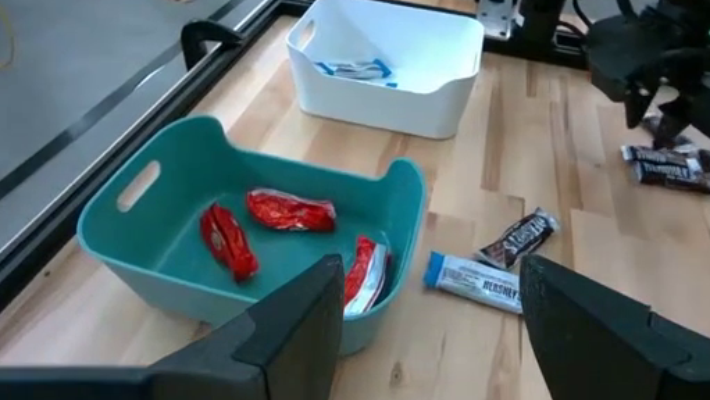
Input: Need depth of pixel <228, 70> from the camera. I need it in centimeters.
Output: 55.0 cm
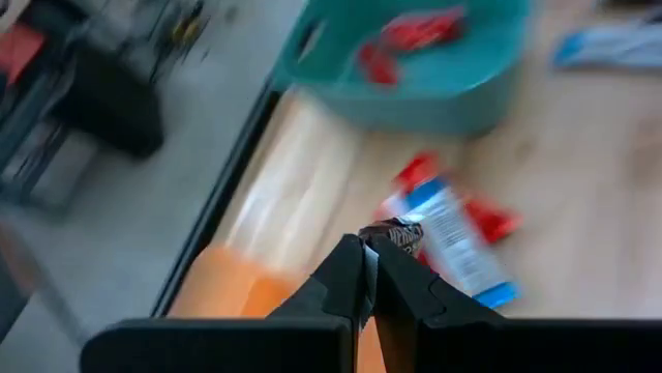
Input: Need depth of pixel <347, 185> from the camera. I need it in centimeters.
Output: 31.6 cm
